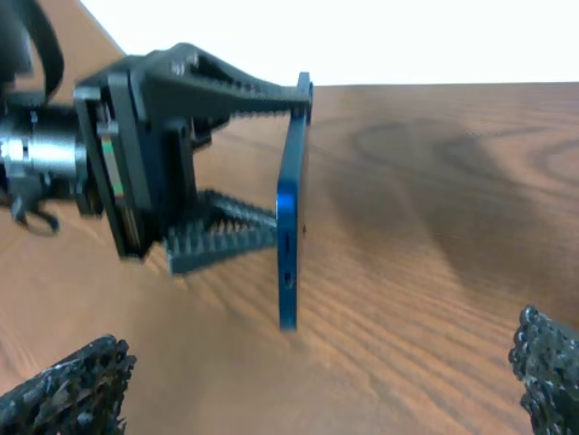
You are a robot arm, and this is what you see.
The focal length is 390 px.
<question>Can you tell how far point (168, 209) is from the camera? Measure in inches. Return JSON.</question>
<answer>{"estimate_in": 9.1}</answer>
<question>What's the range from the camera to point (28, 172)? Measure in inches. Return JSON.</question>
<answer>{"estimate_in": 7.6}</answer>
<question>Is point (106, 412) less than 8.7 inches from the camera? Return JSON.</question>
<answer>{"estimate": true}</answer>
<question>depth of point (421, 103)
Measure in inches. Return JSON.</question>
<answer>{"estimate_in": 17.9}</answer>
<question>Distance from camera to point (521, 96) minus distance to point (572, 322): what is it? Measure in inches. Return JSON.</question>
<answer>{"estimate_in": 5.3}</answer>
<question>Looking at this photo, what's the depth of point (320, 352)? Measure in inches. Return JSON.</question>
<answer>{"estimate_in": 13.0}</answer>
